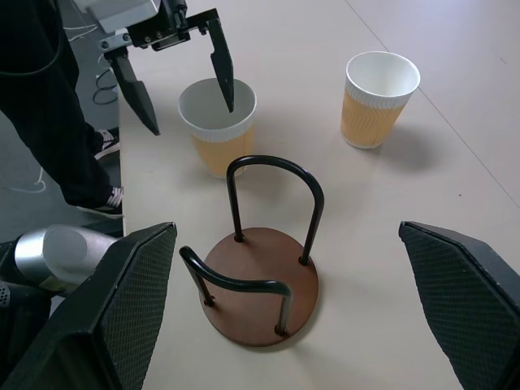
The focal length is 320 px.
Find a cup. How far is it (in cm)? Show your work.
Position in the image: (383, 79)
Opposite edges: (375, 146), (385, 52)
Size in the image = √((385 - 375)² + (146 - 52)²) = 95 px
Actual size ≈ 9.8 cm
Depth = focal length · actual size / size in the image = 320 · 9.8 / 95 = 33.0 cm
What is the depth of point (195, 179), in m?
0.350
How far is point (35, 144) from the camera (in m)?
0.865
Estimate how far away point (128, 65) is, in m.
0.276
